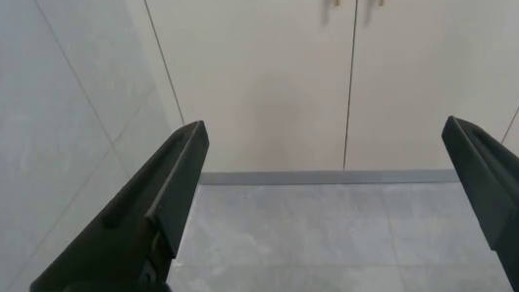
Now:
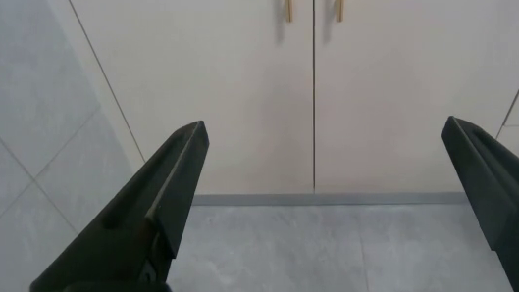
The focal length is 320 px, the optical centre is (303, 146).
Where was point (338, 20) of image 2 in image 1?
[380, 3]
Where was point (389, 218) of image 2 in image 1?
[411, 194]
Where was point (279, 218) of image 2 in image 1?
[309, 195]
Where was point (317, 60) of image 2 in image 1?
[357, 41]
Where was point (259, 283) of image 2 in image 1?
[295, 252]
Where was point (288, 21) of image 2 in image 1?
[335, 5]
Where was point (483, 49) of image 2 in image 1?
[506, 31]
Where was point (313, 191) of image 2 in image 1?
[343, 168]
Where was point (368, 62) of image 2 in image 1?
[402, 43]
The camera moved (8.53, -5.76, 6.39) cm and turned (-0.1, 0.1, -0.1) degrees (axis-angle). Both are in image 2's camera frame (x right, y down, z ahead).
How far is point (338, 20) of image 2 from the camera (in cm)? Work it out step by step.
Same point in image 1: (380, 3)
Lens distortion: small
With the camera's turn undone = (380, 3) rotated by (0.1, -0.1, 0.1) degrees = (380, 3)
Shift in x = 380 − 338 = 42 px
Pixels from centre = 380 − 303 = 77 px
Depth = (focal length × move right − pixels from centre × move ahead) ÷ shift = (320 × 8.53 − 77 × 6.39) ÷ 42 = (2729.6 − 492.03) ÷ 42 = 2237.57 ÷ 42 = 53.3 cm
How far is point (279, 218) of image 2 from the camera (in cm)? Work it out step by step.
Same point in image 1: (309, 195)
Lens distortion: small
With the camera's turn undone = (309, 195) rotated by (0.1, -0.1, 0.1) degrees = (308, 194)
Shift in x = 308 − 279 = 29 px
Pixels from centre = 308 − 303 = 5 px
Depth = (focal length × move right − pixels from centre × move ahead) ÷ shift = (320 × 8.53 − 5 × 6.39) ÷ 29 = (2729.6 − 31.95) ÷ 29 = 2697.65 ÷ 29 = 93.0 cm
